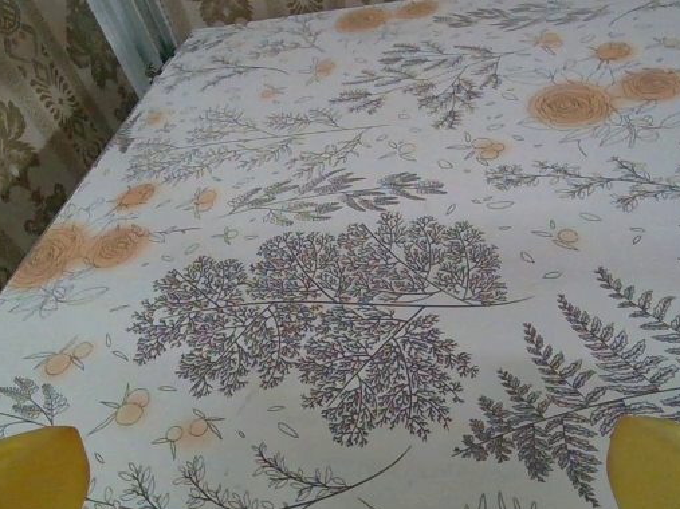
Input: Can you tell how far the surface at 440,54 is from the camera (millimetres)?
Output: 326
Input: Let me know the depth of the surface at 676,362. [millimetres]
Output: 166
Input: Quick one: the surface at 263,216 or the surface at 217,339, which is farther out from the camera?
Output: surface at 263,216
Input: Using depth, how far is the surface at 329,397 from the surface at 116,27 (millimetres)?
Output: 388
